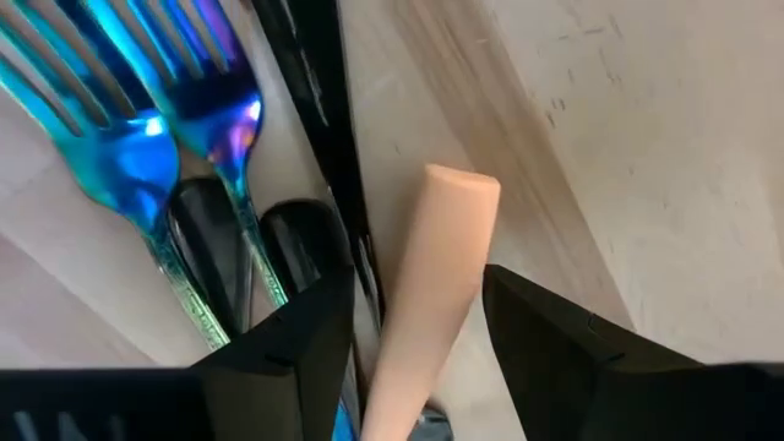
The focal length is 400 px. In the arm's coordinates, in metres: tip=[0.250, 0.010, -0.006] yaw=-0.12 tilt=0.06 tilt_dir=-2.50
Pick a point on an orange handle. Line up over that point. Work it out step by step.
Orange handle: at (428, 288)
Spot straight below the gripper: (429, 287)
Error right in the picture ~ -0.001 m
Error up in the picture ~ 0.005 m
Picture right, in the arm's axes = (cos(yaw), sin(yaw)) = (cos(-0.12), sin(-0.12)) = (0.993, -0.120)
Picture up, in the arm's axes = (-sin(yaw), cos(yaw)) = (0.120, 0.993)
Move = error right * picture right + error up * picture up = -0.001 * (0.993, -0.120) + 0.005 * (0.120, 0.993) = (0.000, 0.005) m
New position = tip + move = (0.250, 0.010) + (0.000, 0.005) = (0.250, 0.015) m
Length of the move = sqrt(0.000**2 + 0.005**2) = 0.005 m
Already lined up (within 0.02 m)? 0.005 < 0.02, so yes
